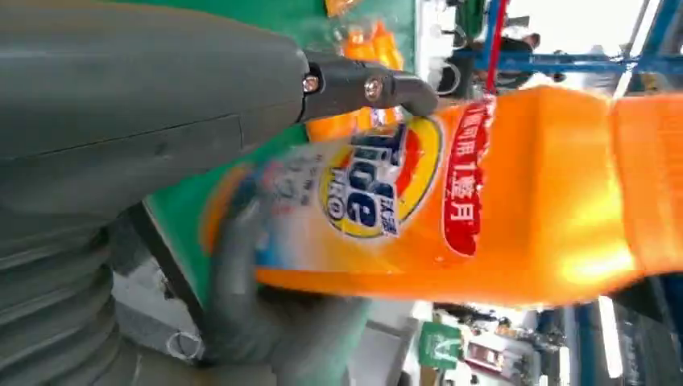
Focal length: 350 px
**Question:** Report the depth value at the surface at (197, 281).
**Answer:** 330 mm

